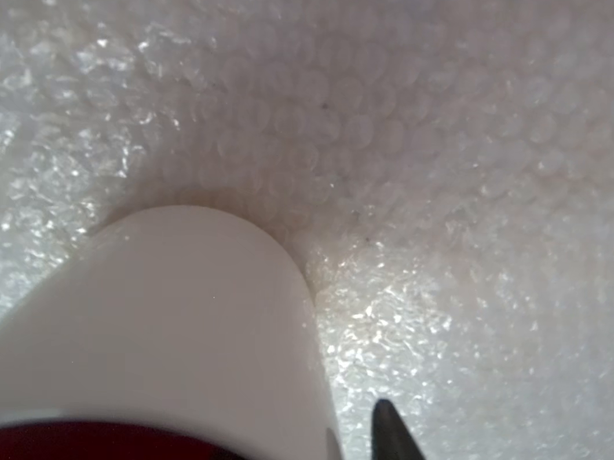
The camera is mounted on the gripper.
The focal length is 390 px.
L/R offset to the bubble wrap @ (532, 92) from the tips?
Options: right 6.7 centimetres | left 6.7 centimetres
right 6.7 centimetres
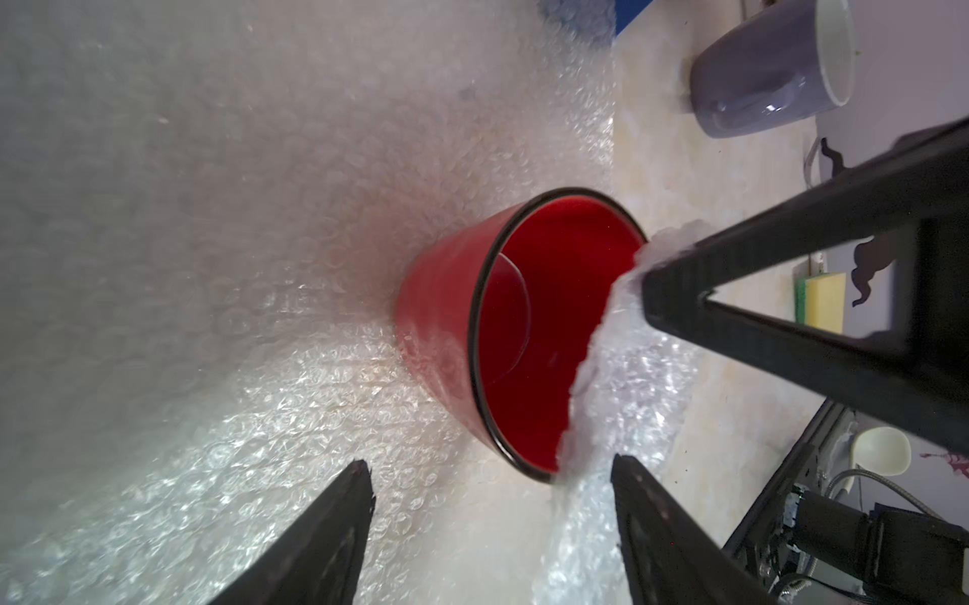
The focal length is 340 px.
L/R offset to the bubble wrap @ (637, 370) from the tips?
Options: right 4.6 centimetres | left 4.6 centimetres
right 4.6 centimetres
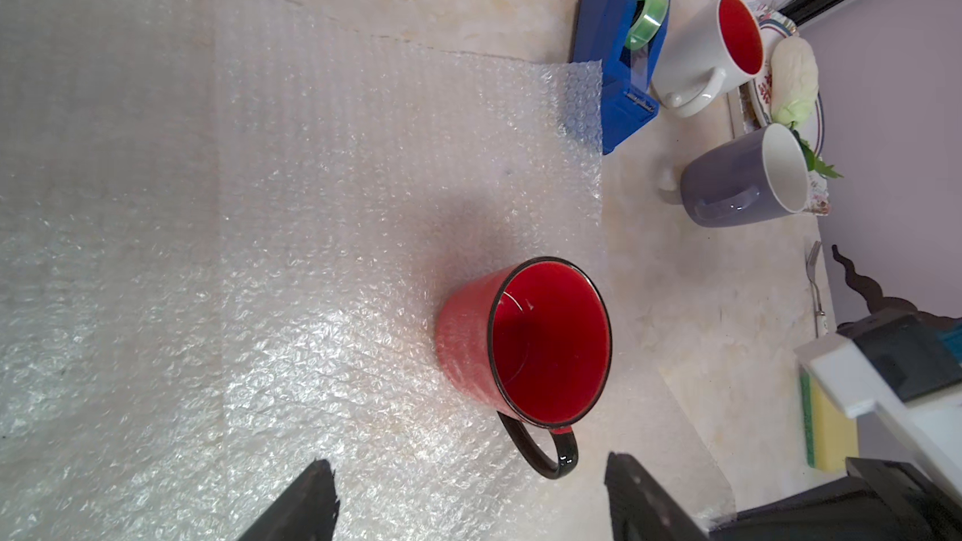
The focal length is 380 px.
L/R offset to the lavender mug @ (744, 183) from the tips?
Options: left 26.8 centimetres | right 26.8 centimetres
right 26.8 centimetres
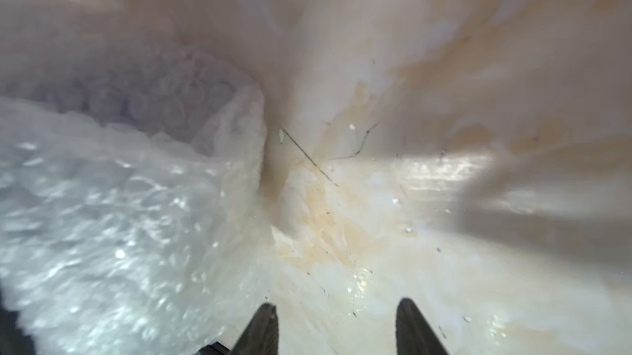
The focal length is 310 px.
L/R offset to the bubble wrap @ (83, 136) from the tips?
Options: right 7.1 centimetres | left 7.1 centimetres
left 7.1 centimetres
